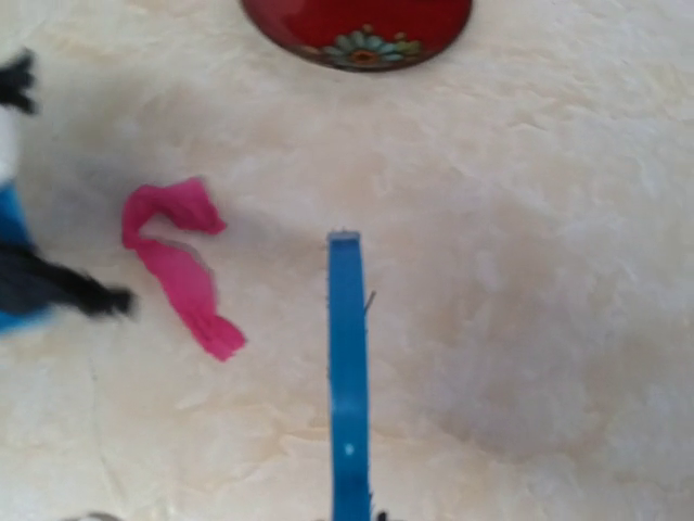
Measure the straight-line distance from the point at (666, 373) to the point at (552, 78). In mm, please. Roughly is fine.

About 206mm

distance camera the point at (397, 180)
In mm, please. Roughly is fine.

About 319mm

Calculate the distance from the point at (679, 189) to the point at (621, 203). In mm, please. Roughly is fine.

About 52mm

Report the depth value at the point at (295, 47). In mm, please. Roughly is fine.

About 321mm

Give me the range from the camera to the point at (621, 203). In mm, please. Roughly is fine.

About 330mm

